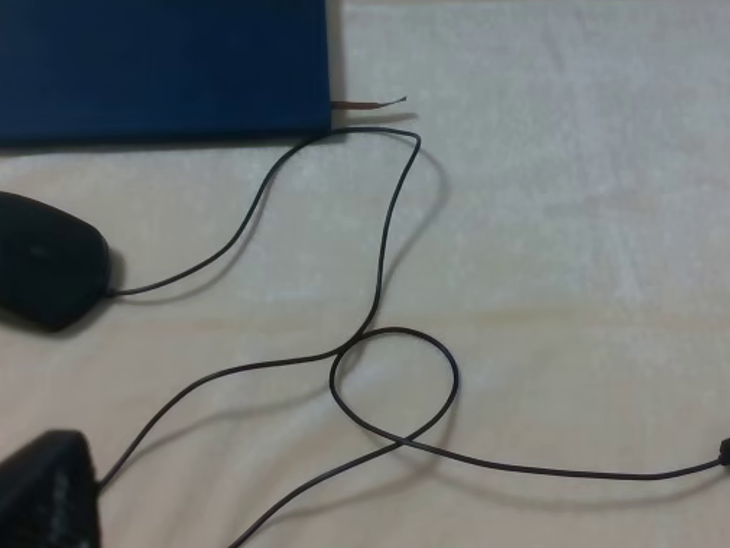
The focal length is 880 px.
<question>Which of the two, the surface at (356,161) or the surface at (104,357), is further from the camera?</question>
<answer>The surface at (356,161).</answer>
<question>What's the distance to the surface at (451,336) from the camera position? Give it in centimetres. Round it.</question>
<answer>Around 43 cm.</answer>
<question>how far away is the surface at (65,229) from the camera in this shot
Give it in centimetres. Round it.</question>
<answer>Around 44 cm.</answer>
